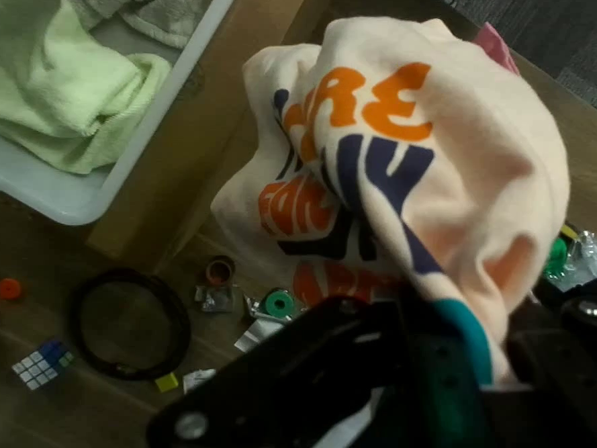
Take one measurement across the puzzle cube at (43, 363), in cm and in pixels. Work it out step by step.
Physical size ≈ 5.9 cm
Opposite edges: (34, 351), (54, 379)
Size in the image = sqrt((54 - 34)^2 + (379 - 351)^2) = 34 px
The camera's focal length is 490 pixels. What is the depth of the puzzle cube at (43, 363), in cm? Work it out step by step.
Depth = focal length * physical size / size in the image = 490 * 5.9 / 34 = 85.0 cm
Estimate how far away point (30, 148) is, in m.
0.513
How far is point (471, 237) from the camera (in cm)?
11.9
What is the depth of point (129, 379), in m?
0.904
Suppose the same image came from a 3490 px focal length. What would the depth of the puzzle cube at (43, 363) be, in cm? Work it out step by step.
Depth = focal length * physical size / size in the image = 3490 * 5.9 / 34 = 605.6 cm
